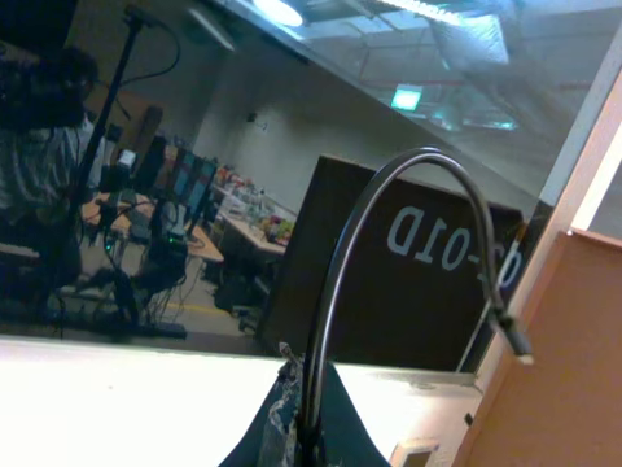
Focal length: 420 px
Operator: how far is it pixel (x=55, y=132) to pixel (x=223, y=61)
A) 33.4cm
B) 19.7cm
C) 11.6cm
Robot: B
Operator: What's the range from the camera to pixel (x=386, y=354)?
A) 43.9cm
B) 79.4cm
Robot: B
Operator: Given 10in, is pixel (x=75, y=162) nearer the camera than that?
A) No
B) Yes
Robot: A
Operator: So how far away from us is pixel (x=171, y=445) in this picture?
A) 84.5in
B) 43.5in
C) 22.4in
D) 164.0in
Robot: C
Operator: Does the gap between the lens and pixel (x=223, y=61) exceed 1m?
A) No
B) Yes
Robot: A
